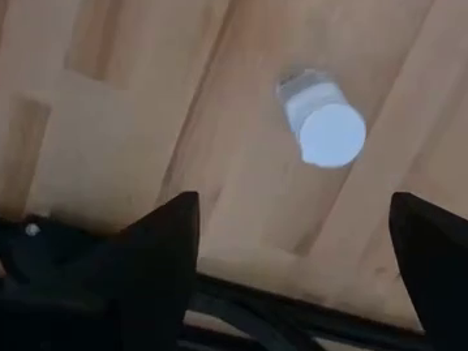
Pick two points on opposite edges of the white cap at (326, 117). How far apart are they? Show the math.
True span ~ 3.7 cm
Edge pixels: (293, 130), (352, 108)
Span in the image = sqrt((352 - 293)**2 + (130 - 108)**2) = 63 px
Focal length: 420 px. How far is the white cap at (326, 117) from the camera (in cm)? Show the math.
Depth = focal length * true span / span in the image = 420 * 3.7 / 63 = 24.7 cm
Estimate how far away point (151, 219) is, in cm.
8.7
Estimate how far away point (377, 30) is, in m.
0.309
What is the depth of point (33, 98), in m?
0.298
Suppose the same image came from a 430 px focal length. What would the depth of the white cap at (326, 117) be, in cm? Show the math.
Depth = focal length * true span / span in the image = 430 * 3.7 / 63 = 25.3 cm
